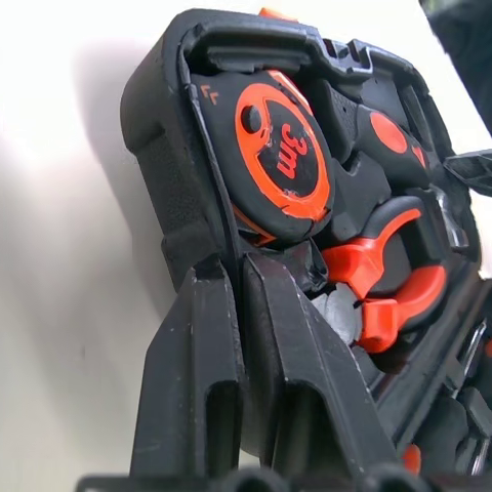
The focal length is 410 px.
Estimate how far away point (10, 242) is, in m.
0.105
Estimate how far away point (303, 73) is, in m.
0.155
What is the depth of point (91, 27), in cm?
14.2
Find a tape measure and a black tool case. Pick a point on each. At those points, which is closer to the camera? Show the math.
Tape measure: at (272, 151), depth ≈ 11.5 cm
Black tool case: at (300, 394), depth ≈ 6.0 cm
Depths: 6.0 < 11.5
Closer: black tool case
